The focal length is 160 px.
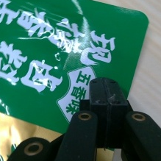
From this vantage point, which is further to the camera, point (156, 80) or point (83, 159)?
point (156, 80)

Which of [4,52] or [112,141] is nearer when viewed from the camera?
[112,141]

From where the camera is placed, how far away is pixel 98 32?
141 mm

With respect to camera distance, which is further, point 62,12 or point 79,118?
point 62,12

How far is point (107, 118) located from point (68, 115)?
4.5 centimetres

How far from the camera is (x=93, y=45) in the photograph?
13.8 cm

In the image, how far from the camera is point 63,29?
0.460ft

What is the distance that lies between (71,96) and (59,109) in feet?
0.044

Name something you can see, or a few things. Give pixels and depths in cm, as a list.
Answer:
- pouch (21, 56): 13.3 cm

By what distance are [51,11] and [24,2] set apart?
26mm

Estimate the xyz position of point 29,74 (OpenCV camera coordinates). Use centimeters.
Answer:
(-4.1, -0.5, 13.0)

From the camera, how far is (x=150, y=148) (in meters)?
0.051

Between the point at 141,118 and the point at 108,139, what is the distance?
20mm

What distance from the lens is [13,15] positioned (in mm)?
143

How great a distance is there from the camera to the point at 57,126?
4.47 inches

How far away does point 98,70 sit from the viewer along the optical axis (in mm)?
133

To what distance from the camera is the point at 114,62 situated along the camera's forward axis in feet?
0.444

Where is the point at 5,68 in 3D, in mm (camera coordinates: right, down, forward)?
(-60, -10, 131)
